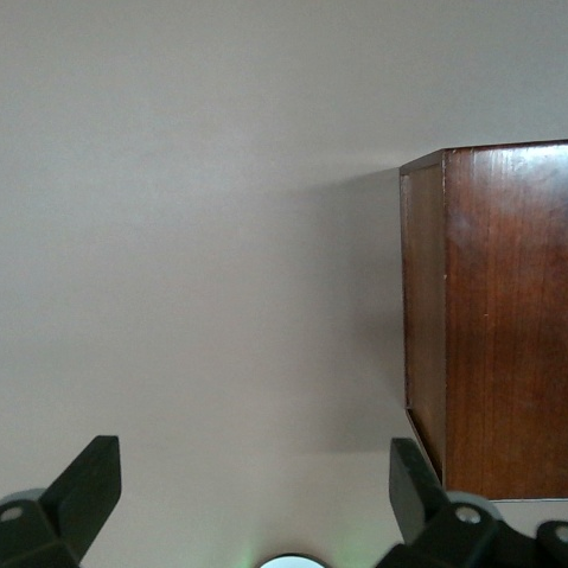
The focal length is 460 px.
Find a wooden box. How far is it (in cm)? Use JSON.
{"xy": [541, 320], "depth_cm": 41.8}
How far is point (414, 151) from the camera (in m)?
0.597
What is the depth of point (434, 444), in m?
0.491
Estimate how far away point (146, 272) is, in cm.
65.0
